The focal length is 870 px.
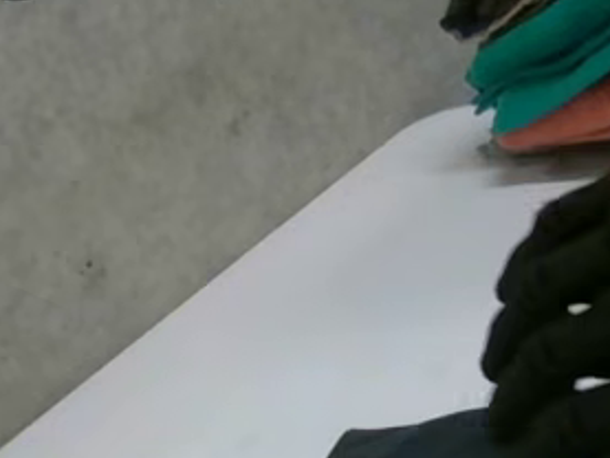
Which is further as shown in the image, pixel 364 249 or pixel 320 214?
pixel 320 214

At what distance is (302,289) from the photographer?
0.660 m

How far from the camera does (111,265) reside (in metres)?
0.728

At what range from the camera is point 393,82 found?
972mm

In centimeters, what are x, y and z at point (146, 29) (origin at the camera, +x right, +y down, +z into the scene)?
(-14.0, -17.5, 76.4)

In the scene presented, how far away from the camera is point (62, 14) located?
2.336 ft

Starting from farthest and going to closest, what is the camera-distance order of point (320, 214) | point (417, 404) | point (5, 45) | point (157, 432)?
point (320, 214) > point (5, 45) > point (157, 432) > point (417, 404)

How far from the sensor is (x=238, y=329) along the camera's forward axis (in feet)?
2.126

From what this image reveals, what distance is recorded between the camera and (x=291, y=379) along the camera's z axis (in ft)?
1.744

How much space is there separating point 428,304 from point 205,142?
0.336 metres

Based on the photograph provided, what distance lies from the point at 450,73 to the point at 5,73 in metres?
0.550

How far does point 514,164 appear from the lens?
2.303 feet

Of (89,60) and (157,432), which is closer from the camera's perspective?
(157,432)

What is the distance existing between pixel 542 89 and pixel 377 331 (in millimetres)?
212

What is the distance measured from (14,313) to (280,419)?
282 millimetres

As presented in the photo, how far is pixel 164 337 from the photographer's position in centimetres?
70.6

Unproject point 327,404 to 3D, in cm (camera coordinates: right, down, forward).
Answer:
(1.2, 9.9, 48.3)

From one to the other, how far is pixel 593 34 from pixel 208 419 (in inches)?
13.64

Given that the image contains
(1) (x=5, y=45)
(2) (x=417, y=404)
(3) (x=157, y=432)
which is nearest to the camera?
(2) (x=417, y=404)

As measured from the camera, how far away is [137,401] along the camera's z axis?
0.608 meters

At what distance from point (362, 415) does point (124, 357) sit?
305 millimetres

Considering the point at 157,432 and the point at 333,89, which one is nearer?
the point at 157,432

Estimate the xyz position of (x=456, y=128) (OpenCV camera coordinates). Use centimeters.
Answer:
(15.1, -10.0, 87.4)
